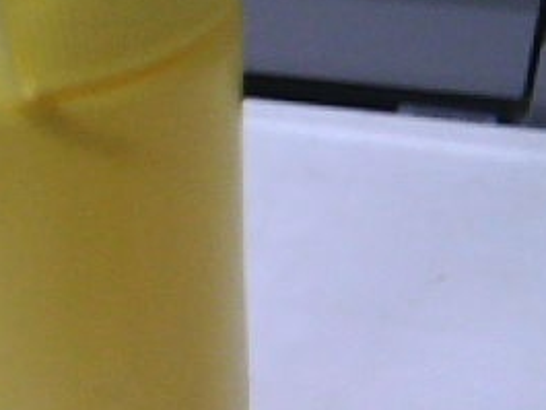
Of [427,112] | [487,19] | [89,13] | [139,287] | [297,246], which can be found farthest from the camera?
[427,112]

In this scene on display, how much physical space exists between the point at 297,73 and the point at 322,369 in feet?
0.566

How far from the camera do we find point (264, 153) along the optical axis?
1.302 ft

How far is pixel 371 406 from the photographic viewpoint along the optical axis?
0.930 feet

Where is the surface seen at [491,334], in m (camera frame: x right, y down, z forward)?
(0.064, 0.039, 0.308)

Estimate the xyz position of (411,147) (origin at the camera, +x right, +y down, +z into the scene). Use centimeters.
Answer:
(5.2, -2.2, 39.8)

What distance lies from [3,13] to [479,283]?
0.236m

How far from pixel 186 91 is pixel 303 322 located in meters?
0.188

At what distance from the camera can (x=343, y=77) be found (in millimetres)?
428

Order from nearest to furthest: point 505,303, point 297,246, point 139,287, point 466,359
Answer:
point 139,287 < point 466,359 < point 505,303 < point 297,246

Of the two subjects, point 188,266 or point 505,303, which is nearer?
point 188,266

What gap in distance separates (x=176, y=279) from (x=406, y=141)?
265mm

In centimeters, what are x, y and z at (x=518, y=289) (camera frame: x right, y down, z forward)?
(7.6, 2.7, 32.6)

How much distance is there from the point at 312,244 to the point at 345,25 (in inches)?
4.30

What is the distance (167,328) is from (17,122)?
0.136 ft

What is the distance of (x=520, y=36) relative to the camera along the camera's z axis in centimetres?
39.9

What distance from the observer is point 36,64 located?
122 mm

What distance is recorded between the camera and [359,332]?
309mm

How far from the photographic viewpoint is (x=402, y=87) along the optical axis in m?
0.424

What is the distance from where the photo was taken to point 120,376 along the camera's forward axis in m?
0.152

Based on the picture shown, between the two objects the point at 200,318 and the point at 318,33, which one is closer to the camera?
the point at 200,318

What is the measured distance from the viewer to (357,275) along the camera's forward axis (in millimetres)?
334

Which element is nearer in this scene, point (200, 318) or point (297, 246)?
point (200, 318)
